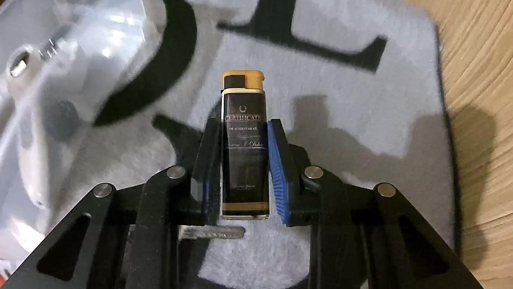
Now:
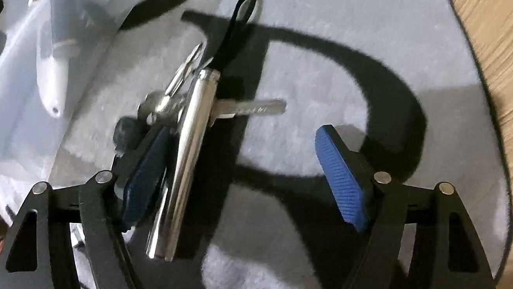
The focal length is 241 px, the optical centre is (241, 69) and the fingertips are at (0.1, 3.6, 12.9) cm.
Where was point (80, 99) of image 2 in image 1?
[60, 192]
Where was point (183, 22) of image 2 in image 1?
[154, 128]
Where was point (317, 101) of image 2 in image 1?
[275, 230]
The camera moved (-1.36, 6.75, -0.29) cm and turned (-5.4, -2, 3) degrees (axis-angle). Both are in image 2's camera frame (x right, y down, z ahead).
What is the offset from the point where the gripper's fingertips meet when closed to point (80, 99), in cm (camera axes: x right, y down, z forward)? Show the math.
Same point in image 1: (60, 192)
Lens distortion: too large to triangulate
Estimated depth ≈ 14.4 cm
Right of the camera ≈ -11.5 cm
Down from the camera ≈ 2.2 cm
From the fingertips = (right, down, depth) - fingertips = (-11.5, 2.2, 14.4) - (0.1, 3.6, 12.9) = (-11.6, -1.4, 1.5) cm
Between the fingers? no
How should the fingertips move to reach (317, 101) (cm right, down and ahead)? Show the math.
Same point in image 1: (275, 230)
Lens distortion: too large to triangulate
Estimated depth ≈ 13.7 cm
Right of the camera ≈ 4.5 cm
Down from the camera ≈ 1.9 cm
From the fingertips = (right, down, depth) - fingertips = (4.5, 1.9, 13.7) - (0.1, 3.6, 12.9) = (4.4, -1.7, 0.8) cm
Between the fingers? maybe
